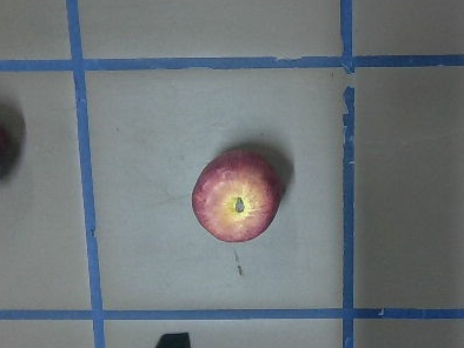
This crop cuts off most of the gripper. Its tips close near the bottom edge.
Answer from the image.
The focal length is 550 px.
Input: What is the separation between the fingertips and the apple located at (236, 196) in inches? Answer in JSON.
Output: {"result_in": 11.3}
